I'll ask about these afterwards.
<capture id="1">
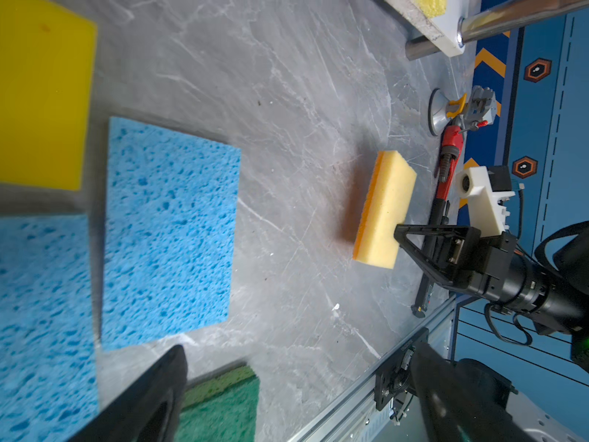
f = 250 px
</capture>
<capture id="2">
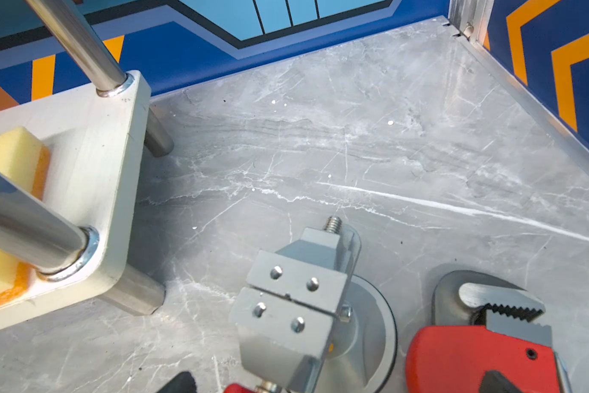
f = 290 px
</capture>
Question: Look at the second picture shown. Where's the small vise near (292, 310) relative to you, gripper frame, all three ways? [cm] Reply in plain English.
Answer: That's 1.4 cm left, 1.8 cm up and 1.3 cm forward.

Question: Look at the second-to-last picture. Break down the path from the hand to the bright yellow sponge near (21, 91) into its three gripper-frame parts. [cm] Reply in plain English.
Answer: Shift 10.8 cm left, 8.5 cm up and 4.7 cm forward.

